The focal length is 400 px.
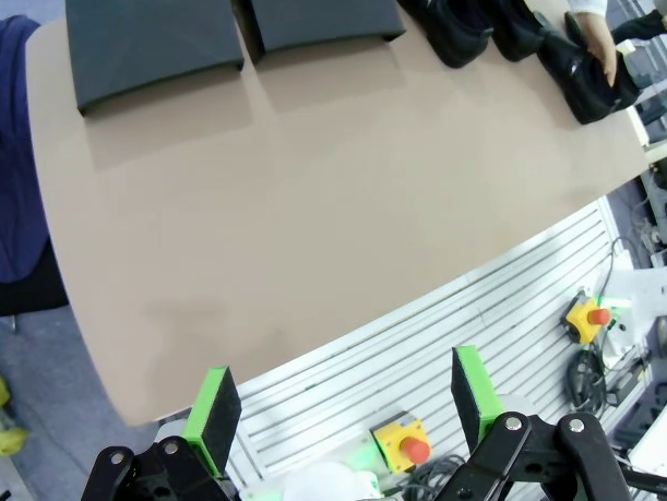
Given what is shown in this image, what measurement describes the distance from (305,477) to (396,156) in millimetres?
512

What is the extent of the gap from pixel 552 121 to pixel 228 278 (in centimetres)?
65.0

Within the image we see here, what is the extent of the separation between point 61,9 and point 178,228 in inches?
64.99

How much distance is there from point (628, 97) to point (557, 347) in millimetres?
595

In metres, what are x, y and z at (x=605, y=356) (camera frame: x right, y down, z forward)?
(0.664, 0.258, 0.786)

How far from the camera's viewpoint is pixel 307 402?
60.8 centimetres

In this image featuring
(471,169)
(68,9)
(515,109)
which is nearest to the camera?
(68,9)

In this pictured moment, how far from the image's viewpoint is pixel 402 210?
0.540m

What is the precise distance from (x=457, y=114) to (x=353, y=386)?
478 millimetres

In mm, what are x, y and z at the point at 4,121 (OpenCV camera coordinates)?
(-814, -321, 699)

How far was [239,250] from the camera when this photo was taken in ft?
1.548

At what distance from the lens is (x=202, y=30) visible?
0.413m

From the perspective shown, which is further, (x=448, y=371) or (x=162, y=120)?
(x=448, y=371)

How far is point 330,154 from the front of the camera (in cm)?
52.0

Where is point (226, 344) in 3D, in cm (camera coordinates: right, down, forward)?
(-12.8, 11.2, 45.3)

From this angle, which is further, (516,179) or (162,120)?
(516,179)

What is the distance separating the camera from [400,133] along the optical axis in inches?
21.84

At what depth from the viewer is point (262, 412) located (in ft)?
1.926

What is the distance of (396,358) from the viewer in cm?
65.8

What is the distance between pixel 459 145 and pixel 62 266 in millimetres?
584

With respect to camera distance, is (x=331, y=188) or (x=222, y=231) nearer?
(x=222, y=231)

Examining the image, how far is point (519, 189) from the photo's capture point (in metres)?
0.608

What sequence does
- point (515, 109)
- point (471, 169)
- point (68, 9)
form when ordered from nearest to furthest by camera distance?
point (68, 9) → point (471, 169) → point (515, 109)
